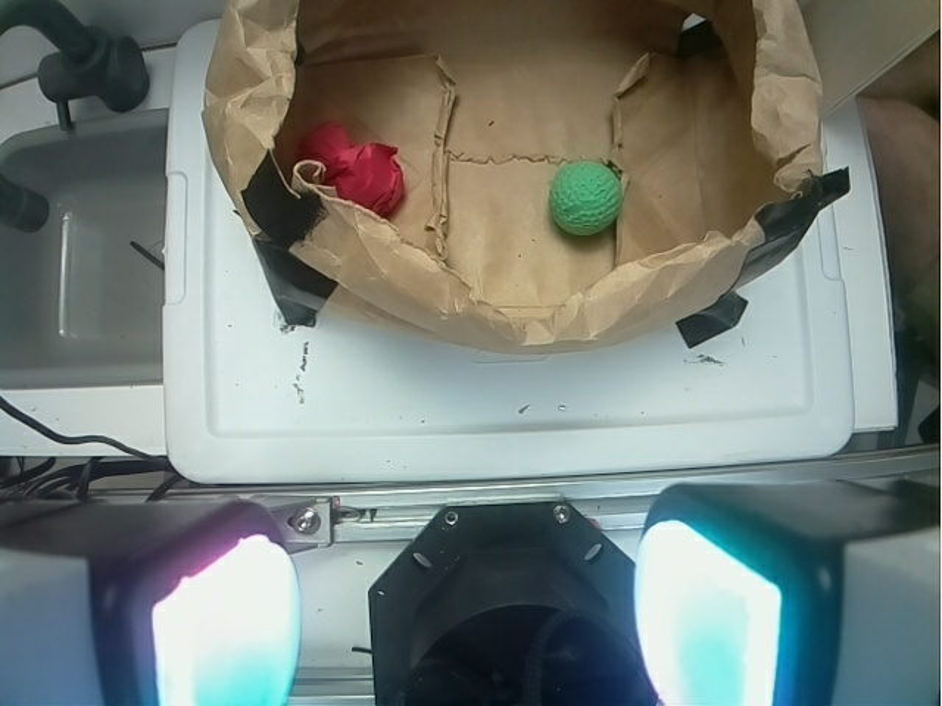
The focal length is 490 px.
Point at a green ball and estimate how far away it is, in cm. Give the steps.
Location: (585, 196)
Edge pixels: (585, 161), (585, 236)
Size in pixels = 236 - 161 = 75 px
True size: about 4.0 cm
Depth = focal length * true size / size in pixels = 490 * 4.0 / 75 = 26.1 cm
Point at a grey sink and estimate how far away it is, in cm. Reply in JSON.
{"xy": [74, 265], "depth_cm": 35.3}
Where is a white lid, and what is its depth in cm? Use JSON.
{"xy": [501, 403], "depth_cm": 28.3}
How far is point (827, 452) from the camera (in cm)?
27.6
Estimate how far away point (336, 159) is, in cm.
24.0
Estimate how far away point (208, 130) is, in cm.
18.9
